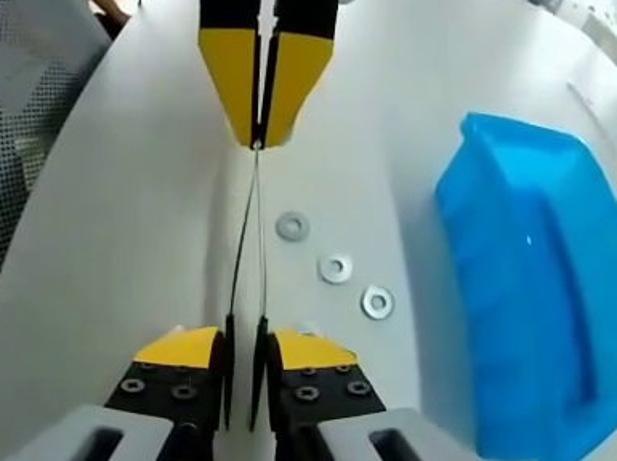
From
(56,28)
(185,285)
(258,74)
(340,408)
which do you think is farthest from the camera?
(56,28)

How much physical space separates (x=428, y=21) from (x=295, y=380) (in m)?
0.411

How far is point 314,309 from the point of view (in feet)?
0.472

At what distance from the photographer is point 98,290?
4.95 inches

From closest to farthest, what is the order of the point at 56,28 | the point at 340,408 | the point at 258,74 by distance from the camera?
1. the point at 340,408
2. the point at 258,74
3. the point at 56,28

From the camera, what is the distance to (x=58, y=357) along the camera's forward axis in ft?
0.350

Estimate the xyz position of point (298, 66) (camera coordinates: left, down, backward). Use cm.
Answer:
(0.2, -5.7, -11.0)

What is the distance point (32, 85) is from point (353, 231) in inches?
9.05

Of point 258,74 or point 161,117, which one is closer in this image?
point 258,74

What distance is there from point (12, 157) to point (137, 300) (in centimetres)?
13.7

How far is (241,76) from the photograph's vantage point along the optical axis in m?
0.108

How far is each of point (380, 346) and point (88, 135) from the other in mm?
195

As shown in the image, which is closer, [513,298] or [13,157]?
[513,298]

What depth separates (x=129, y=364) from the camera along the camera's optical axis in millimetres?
115

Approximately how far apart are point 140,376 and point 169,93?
7.26 inches

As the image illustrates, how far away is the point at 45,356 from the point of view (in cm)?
10.5

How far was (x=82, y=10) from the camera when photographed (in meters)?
0.180

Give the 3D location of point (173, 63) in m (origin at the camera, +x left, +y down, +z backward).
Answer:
(0.097, -0.122, -0.212)

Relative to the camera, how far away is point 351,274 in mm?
156

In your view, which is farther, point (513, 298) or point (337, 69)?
point (337, 69)

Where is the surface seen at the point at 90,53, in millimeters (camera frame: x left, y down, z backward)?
(173, -140, -203)

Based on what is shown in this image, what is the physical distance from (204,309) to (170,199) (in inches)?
2.33

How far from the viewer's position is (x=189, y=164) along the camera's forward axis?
0.556ft
